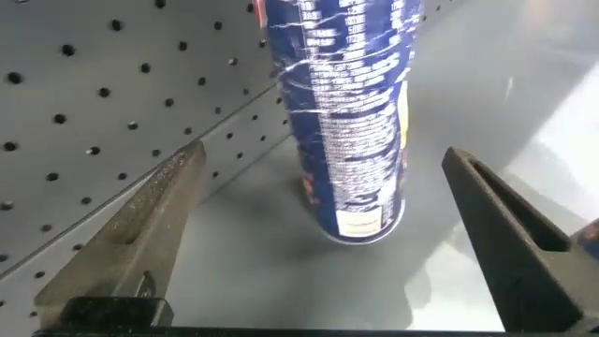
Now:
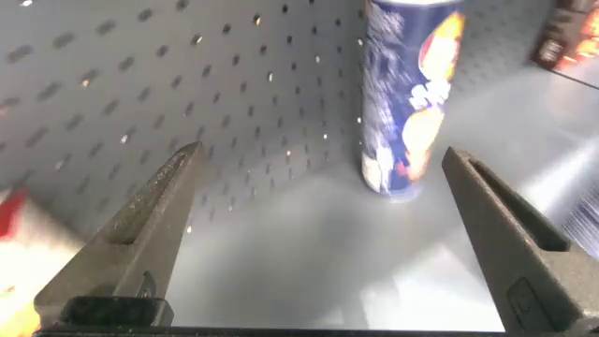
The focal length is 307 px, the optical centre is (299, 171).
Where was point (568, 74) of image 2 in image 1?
out of view
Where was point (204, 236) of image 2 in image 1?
hidden
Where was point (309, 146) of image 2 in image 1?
[232, 127]
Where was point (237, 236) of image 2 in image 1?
hidden
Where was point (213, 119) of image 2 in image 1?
[29, 113]
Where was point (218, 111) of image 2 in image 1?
[33, 98]
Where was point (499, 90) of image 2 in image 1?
[470, 12]
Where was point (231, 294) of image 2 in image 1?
out of view
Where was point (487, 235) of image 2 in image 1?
on the gripper
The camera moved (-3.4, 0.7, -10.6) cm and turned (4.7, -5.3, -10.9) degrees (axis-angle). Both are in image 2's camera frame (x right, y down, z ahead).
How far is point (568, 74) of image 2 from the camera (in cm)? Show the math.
Same point in image 1: out of view, so can't triangulate
Depth ≈ 47.7 cm
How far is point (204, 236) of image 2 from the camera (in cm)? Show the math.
Same point in image 1: hidden, so can't triangulate
Depth ≈ 32.1 cm
